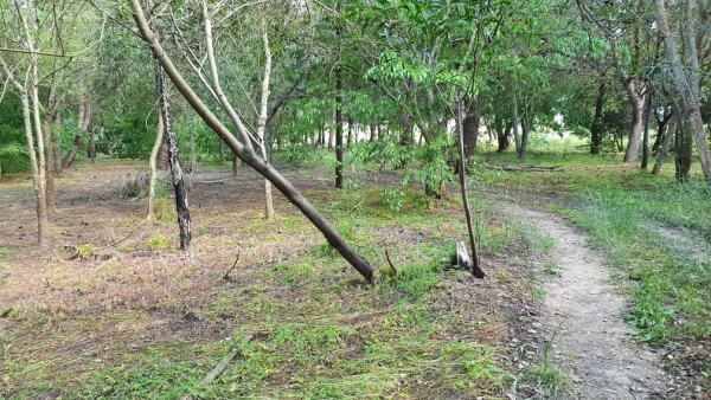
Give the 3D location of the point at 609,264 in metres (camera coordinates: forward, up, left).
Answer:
(5.34, -0.73, -2.86)

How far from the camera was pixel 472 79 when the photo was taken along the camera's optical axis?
4137 mm

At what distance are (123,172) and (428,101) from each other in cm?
1540

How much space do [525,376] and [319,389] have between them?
1.29 meters

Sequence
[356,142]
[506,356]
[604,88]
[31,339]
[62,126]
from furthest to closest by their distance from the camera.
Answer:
1. [604,88]
2. [62,126]
3. [356,142]
4. [31,339]
5. [506,356]

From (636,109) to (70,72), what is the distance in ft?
57.6

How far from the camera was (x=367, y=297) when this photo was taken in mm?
4527

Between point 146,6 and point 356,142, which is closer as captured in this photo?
point 146,6

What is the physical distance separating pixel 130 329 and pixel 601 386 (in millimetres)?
3644

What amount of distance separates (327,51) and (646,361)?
6.68 meters

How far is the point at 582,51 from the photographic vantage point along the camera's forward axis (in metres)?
11.9

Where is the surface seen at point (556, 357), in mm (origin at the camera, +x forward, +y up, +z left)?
(3246, -1081, -1372)

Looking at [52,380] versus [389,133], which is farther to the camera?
[389,133]

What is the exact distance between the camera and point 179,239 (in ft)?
24.3

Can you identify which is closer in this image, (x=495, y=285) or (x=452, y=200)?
(x=495, y=285)

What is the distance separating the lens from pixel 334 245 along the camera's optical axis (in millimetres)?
4453

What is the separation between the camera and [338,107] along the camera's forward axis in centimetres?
942

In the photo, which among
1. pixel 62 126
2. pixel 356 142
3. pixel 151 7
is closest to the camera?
pixel 151 7

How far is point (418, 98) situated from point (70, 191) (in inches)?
423

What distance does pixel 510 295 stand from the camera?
14.4 ft

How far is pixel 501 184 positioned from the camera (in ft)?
44.9

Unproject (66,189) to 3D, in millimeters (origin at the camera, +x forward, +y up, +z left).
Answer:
(14312, 303, 8692)

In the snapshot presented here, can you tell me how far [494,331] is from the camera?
3.63 m
